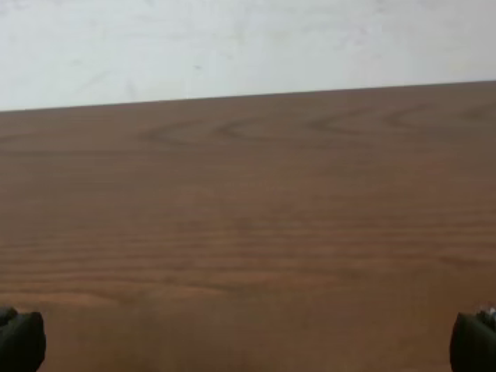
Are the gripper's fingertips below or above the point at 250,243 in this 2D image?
Below.

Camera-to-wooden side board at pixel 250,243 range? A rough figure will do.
Around 37 cm.

